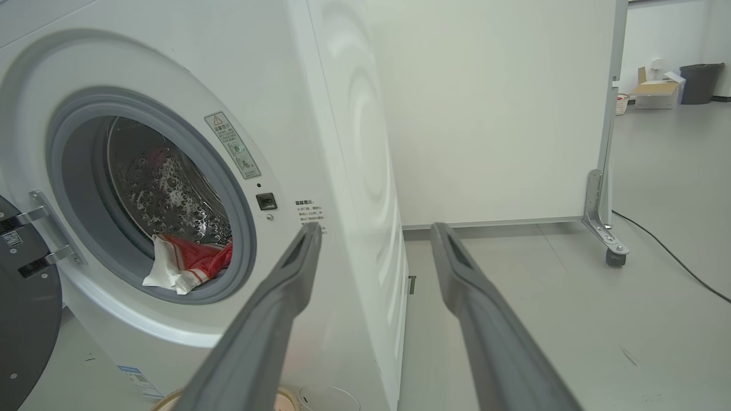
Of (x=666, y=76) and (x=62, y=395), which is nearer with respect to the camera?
(x=62, y=395)

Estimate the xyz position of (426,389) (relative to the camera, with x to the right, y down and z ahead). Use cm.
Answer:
(11.5, 33.9, 51.1)

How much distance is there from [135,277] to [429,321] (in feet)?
1.883

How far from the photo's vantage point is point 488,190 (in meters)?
0.827

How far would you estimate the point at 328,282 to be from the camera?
0.328 metres

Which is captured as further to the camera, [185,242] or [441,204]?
[441,204]

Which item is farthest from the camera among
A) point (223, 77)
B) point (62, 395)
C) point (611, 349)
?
point (62, 395)

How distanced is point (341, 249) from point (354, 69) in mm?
254

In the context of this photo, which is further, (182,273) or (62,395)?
(62,395)

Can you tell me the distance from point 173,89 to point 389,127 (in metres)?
0.594

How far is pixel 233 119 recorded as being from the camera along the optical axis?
10.91 inches

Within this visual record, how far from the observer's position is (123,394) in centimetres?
60.3

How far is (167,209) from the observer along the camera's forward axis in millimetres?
509

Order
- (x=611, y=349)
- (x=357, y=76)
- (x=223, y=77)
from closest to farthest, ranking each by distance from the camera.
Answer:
(x=223, y=77) < (x=357, y=76) < (x=611, y=349)

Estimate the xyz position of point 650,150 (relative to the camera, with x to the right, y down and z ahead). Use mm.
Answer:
(1356, -257, 1274)

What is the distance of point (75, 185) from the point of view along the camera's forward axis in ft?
1.218

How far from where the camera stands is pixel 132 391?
1.984 feet

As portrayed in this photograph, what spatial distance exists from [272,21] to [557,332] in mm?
705

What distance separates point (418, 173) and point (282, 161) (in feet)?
2.047

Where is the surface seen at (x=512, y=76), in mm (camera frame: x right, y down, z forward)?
(366, -318, 685)

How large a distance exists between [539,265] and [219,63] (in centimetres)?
83.5

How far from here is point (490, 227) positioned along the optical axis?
3.172 feet

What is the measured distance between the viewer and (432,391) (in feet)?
1.651
